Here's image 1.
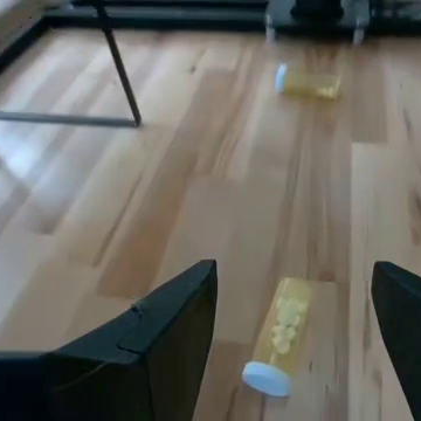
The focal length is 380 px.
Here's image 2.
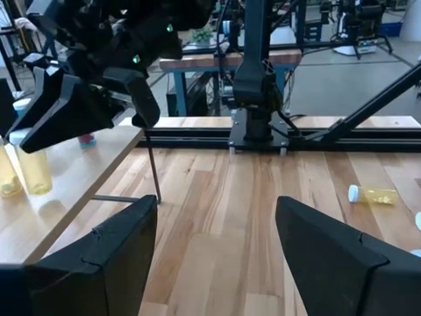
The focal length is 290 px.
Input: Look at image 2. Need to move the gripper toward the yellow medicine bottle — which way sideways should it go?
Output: Left
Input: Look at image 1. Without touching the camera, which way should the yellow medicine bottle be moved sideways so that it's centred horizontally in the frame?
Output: Left
